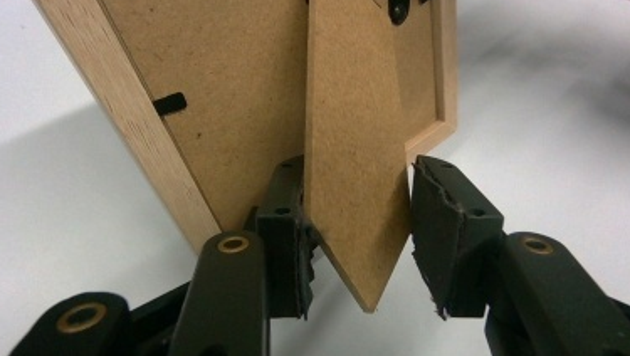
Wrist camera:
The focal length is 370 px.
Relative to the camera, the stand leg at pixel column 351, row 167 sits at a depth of 89 mm.
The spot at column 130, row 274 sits 133 mm from the camera.
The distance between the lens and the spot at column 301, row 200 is 83 mm.
